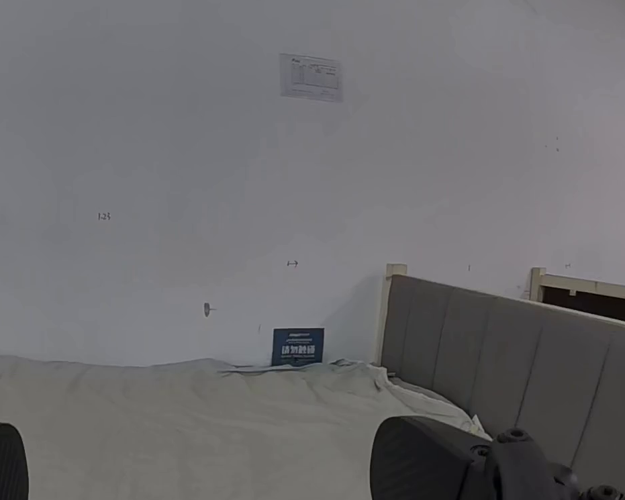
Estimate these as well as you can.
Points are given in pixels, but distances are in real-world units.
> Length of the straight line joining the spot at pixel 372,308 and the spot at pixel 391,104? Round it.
73 cm
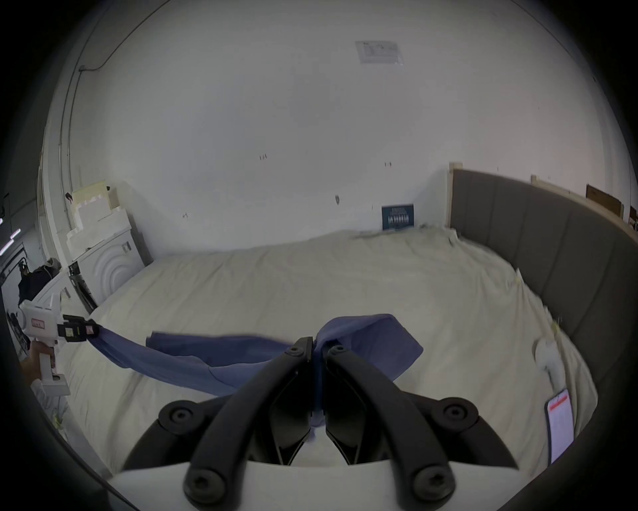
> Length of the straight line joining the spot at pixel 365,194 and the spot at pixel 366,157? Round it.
19 cm
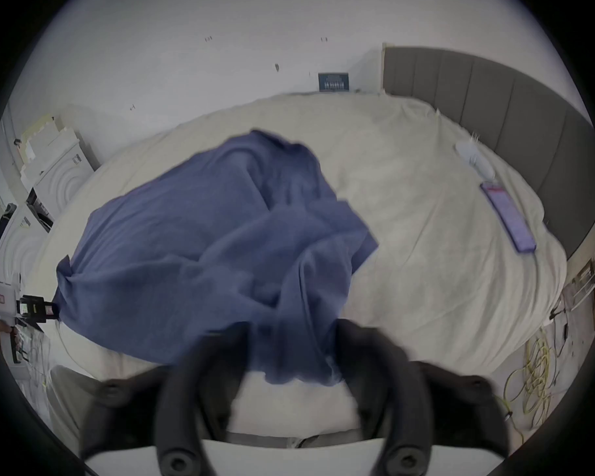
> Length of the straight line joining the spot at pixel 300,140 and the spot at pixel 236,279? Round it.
31 cm
